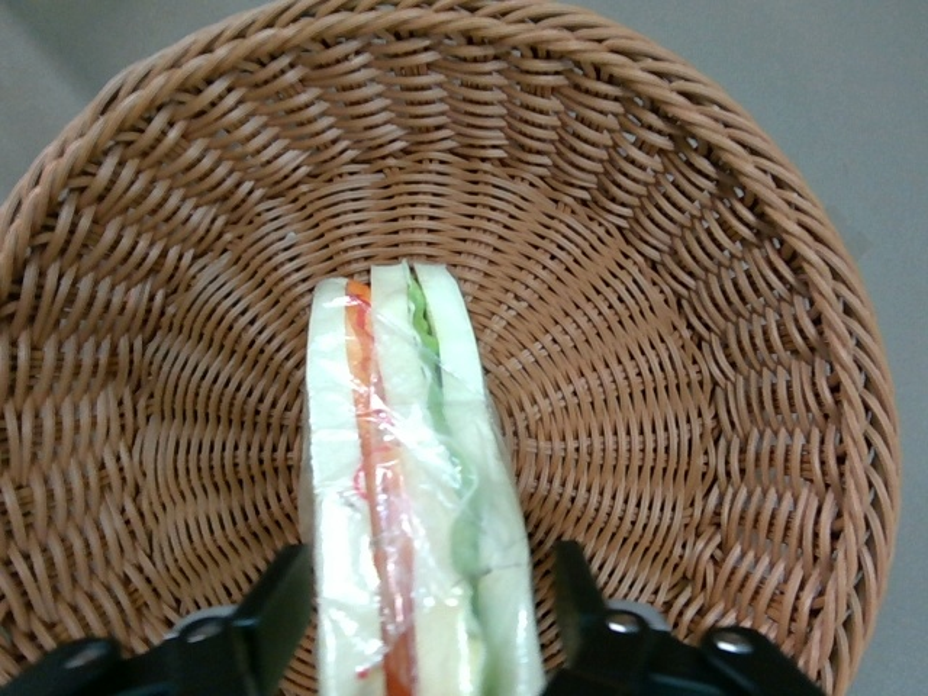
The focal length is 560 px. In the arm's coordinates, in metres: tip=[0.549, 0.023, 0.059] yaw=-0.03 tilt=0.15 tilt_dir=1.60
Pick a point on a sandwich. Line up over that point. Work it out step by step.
Sandwich: at (413, 493)
Where the gripper would land: (426, 536)
Gap right in the image ≈ -0.001 m
Gap up in the image ≈ 0.019 m
Image right, in the arm's axes = (cos(yaw), sin(yaw)) = (cos(-0.03), sin(-0.03)) = (1.000, -0.030)
Image up, in the arm's axes = (-sin(yaw), cos(yaw)) = (0.030, 1.000)
Move = gap right × image right + gap up × image up = -0.001 × (1.000, -0.030) + 0.019 × (0.030, 1.000) = (0.000, 0.019) m
Target = tip + move = (0.549, 0.023) + (0.000, 0.019) = (0.549, 0.042) m
Length of the move = √(0.000² + 0.019²) = 0.019 m
Lined up to begin with (within 0.02 m)? 0.019 < 0.02, so yes
